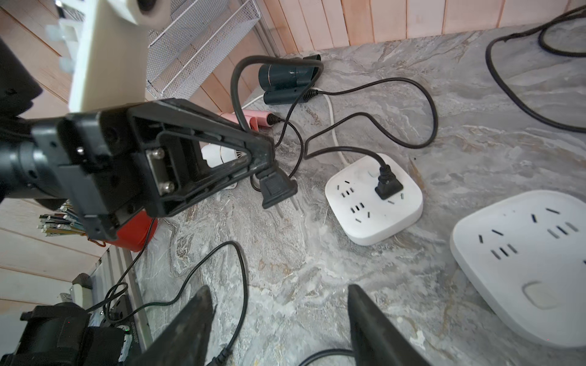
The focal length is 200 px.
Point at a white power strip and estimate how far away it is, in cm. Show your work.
Pixel: (374, 200)
Edge pixels: (342, 228), (402, 169)
Apparent span = √((402 − 342)² + (228 − 169)²) = 84 px
Physical span ≈ 10.1 cm
Distance = focal length × physical span / apparent span = 200 × 10.1 / 84 = 24.0 cm
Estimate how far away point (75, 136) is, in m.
0.100
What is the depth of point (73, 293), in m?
0.498
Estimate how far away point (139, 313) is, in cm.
38.4
